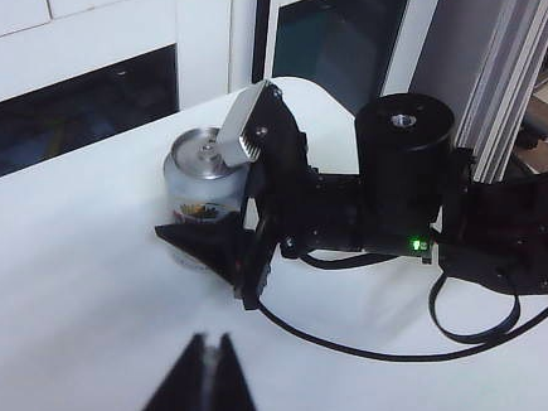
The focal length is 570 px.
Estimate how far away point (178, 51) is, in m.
0.650
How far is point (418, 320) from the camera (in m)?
0.467
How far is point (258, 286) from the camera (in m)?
0.392
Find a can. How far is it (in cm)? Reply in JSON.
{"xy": [207, 189], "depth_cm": 40.8}
